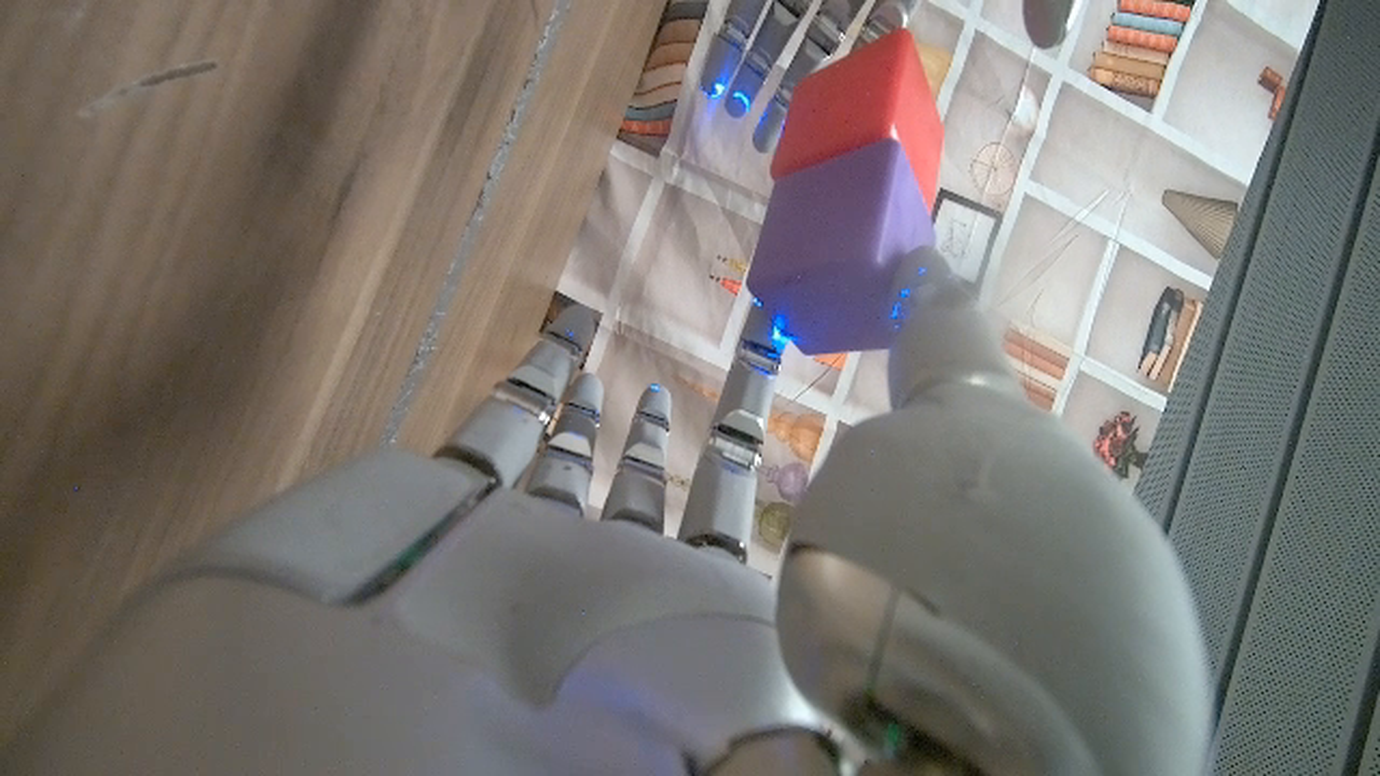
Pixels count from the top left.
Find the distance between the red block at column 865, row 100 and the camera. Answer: 13.3 cm
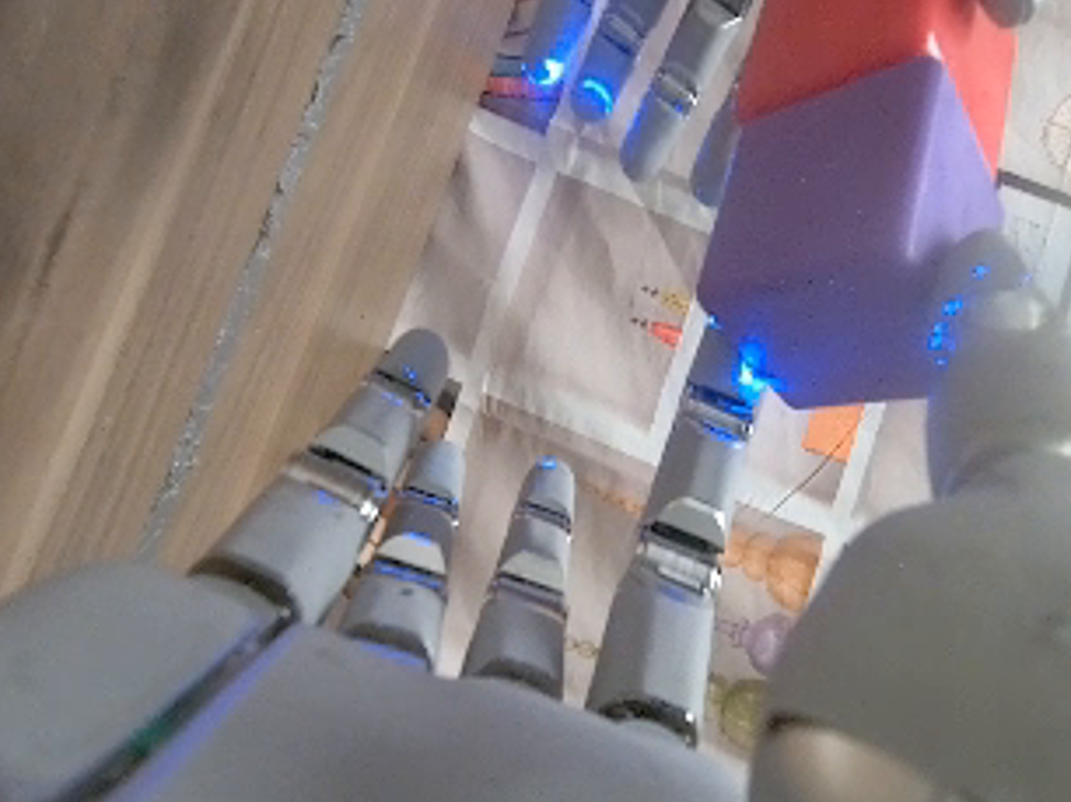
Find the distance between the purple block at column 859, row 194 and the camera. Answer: 12.2 cm
